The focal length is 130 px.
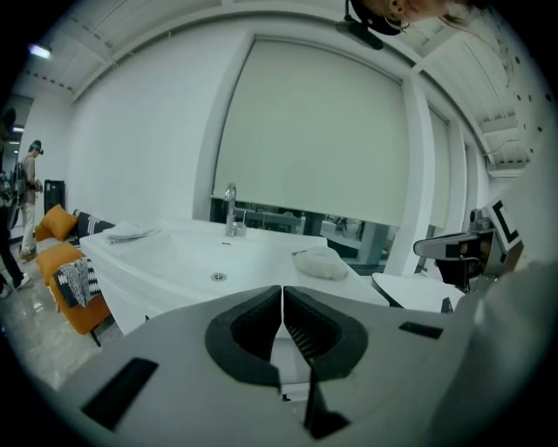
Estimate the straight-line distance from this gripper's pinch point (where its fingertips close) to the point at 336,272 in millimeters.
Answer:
342

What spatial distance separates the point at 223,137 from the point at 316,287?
3.255 ft

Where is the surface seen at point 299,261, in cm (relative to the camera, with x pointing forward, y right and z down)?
(42.2, 6.4, 13.1)

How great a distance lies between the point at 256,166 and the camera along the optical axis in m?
0.806

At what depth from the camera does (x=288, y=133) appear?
0.774 meters

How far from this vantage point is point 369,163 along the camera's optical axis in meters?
0.825

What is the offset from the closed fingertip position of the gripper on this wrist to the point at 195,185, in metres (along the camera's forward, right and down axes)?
(0.545, -0.484, -0.259)

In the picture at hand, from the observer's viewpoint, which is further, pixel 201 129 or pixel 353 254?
pixel 353 254

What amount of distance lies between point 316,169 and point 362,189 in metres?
0.372

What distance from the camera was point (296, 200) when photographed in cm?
85.3

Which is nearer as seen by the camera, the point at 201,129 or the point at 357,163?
the point at 201,129

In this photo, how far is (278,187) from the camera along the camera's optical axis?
0.834 meters

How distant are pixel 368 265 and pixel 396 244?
0.439 metres

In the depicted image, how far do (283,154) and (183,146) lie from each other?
0.616 metres

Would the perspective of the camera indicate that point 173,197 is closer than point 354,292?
No

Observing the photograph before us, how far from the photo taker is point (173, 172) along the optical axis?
62.1 cm

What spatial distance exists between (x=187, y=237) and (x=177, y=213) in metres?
0.231

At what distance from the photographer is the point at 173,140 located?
58.7 centimetres

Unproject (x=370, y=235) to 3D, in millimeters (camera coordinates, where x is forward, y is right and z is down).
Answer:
(1316, 1015, 150)

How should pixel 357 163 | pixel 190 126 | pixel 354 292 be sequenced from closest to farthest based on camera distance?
pixel 354 292
pixel 190 126
pixel 357 163

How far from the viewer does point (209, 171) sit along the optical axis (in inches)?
30.07

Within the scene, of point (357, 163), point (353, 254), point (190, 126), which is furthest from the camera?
point (353, 254)

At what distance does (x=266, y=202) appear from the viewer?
84.8cm

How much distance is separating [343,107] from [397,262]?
133.9 cm

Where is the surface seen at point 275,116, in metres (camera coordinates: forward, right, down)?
(0.750, -0.034, -0.713)

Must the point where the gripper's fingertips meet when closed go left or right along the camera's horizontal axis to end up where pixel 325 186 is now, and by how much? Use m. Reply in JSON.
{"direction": "right", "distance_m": 0.298}

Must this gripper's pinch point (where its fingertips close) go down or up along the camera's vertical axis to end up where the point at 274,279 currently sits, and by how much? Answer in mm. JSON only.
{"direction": "down", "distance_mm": 120}
